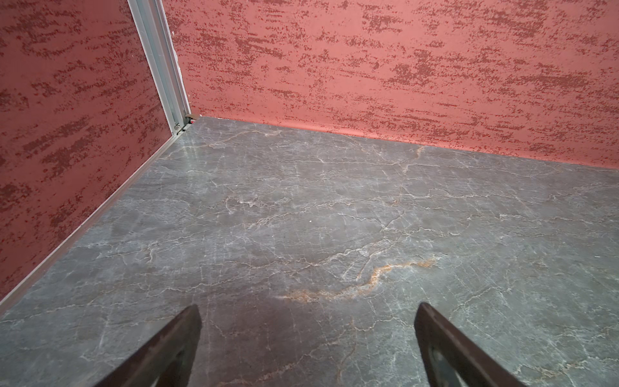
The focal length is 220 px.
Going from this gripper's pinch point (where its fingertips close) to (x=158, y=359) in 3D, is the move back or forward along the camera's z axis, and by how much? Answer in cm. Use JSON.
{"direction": "back", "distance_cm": 2.5}

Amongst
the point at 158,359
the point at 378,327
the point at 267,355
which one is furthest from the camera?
the point at 378,327

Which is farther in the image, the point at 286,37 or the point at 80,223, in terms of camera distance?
the point at 286,37

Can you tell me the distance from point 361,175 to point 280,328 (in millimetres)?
229

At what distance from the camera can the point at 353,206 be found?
289 mm

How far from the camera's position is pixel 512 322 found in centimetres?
20.0

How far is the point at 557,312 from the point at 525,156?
1.205 feet

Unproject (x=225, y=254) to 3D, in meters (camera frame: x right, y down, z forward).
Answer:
(-0.083, 0.060, 0.224)

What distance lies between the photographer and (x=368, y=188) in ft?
1.040

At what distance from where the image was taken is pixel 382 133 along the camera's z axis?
451 millimetres

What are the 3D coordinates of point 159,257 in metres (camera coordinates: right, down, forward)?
(-0.146, 0.060, 0.215)

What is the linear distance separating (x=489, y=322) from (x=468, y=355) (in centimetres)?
18.9

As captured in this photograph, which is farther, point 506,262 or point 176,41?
point 176,41

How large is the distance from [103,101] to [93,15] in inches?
3.77

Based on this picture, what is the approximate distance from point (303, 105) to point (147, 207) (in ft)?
1.001

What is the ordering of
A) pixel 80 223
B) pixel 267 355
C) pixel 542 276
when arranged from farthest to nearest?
1. pixel 80 223
2. pixel 542 276
3. pixel 267 355

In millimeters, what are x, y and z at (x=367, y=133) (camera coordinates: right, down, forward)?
(126, -114, 452)

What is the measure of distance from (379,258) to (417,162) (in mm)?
211

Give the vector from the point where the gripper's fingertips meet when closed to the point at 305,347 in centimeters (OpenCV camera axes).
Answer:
(-0.1, 6.5, 7.9)

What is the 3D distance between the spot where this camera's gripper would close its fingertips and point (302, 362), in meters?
0.101

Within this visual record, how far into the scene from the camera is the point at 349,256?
0.235m

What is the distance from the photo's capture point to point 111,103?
312 millimetres

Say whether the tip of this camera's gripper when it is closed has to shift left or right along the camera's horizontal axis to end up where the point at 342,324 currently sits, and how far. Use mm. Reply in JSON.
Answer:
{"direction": "right", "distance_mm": 32}

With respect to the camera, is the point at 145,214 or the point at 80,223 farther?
the point at 80,223

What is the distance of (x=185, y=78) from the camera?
414 millimetres

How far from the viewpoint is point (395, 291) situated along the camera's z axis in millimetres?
213

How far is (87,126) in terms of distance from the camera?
0.282 meters
